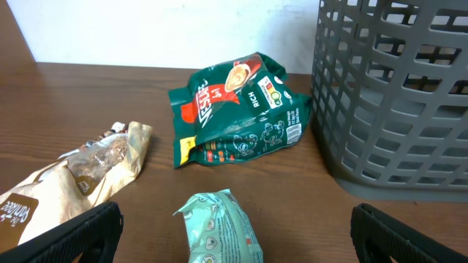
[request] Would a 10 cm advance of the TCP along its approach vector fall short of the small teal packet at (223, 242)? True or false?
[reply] false
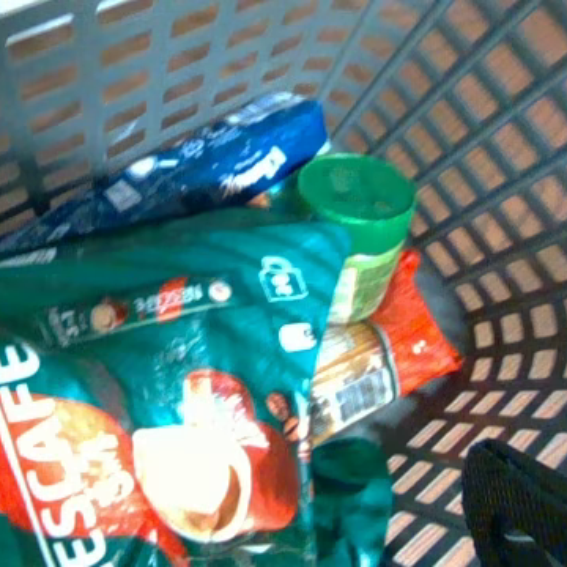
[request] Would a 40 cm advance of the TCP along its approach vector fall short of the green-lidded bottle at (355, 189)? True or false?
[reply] false
